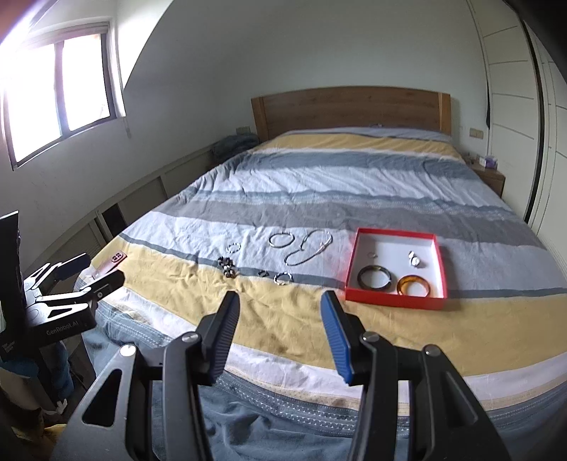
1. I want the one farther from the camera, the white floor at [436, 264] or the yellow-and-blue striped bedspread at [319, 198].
Farther: the yellow-and-blue striped bedspread
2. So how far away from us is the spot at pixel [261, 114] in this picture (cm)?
Approximately 188.5 cm.
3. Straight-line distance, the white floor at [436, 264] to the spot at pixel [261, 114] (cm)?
It comes to 203.1 cm.
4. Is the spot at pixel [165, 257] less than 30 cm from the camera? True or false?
False.
